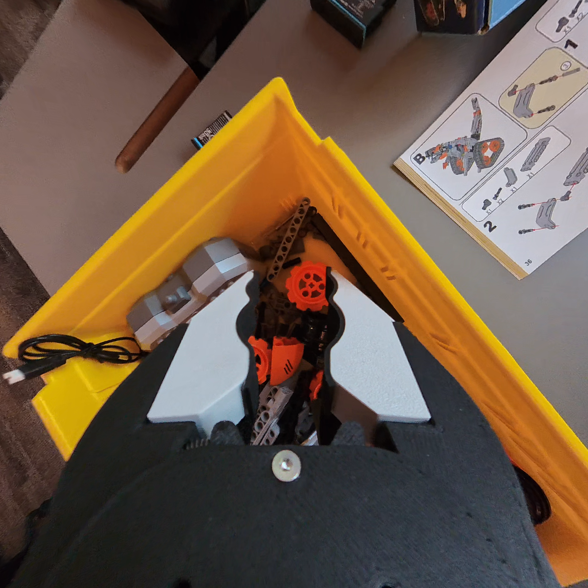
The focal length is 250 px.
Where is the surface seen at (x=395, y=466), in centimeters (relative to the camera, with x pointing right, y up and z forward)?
(2.0, -3.5, 5.0)

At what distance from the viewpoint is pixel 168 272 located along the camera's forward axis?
0.563 feet

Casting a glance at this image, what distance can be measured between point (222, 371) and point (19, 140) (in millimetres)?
387

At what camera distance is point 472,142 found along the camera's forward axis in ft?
0.58

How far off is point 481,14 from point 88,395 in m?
0.33

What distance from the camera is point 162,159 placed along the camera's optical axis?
232 mm

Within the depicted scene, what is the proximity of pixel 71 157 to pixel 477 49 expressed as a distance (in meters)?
0.37

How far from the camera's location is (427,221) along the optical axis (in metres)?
0.19

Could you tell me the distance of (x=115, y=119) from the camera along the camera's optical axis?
9.51 inches

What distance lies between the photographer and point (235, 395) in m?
0.07

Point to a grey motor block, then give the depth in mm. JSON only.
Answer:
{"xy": [190, 286], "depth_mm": 162}

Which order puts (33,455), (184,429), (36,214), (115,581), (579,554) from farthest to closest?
(33,455), (36,214), (579,554), (184,429), (115,581)

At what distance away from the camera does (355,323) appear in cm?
9.3

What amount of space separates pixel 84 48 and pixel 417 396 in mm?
404

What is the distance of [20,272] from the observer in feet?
4.01

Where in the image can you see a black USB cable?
(73, 353)

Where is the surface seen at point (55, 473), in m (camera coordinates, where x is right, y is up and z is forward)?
(-1.187, -0.895, 1.230)

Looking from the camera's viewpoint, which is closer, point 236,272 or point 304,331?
point 236,272

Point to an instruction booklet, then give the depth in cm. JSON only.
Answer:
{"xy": [509, 159], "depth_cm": 17.2}

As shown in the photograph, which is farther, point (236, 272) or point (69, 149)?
point (69, 149)

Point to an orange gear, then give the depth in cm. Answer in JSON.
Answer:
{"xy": [307, 288], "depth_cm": 18.0}
